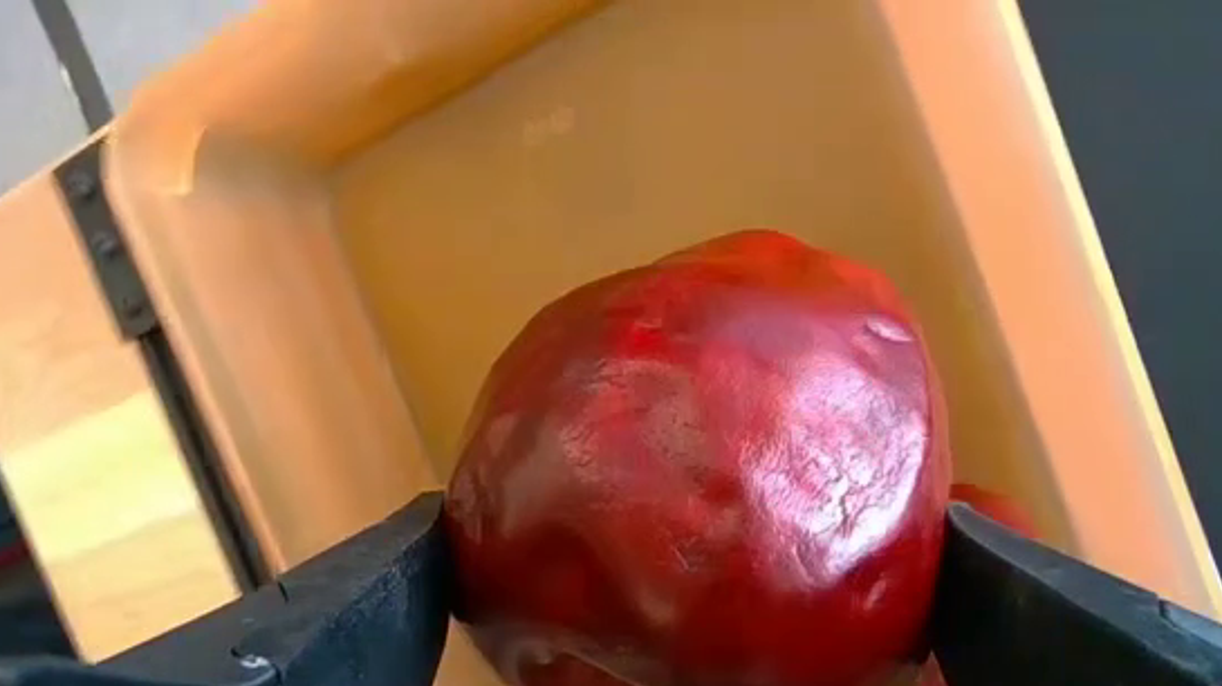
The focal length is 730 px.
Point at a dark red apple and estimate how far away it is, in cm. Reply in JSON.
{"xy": [700, 480], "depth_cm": 8.3}
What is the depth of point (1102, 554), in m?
0.144
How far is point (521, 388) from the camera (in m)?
0.095
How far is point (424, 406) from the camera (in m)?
0.243
